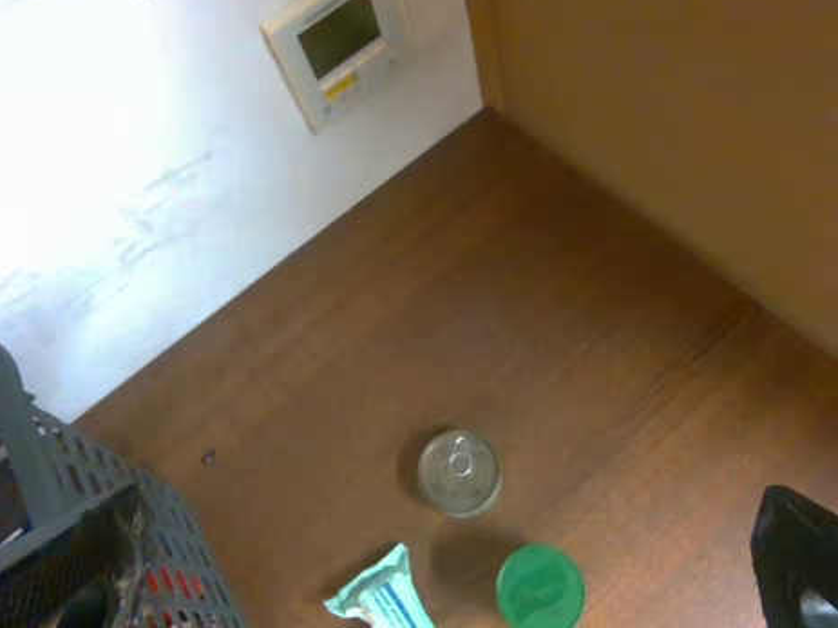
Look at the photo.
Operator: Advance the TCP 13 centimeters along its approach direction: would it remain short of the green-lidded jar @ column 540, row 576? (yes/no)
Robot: yes
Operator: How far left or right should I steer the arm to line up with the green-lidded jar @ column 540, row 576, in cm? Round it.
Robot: That's 6 centimeters right.
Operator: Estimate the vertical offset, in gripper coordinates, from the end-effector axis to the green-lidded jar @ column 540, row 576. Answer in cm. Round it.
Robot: You'd move 30 centimeters down.
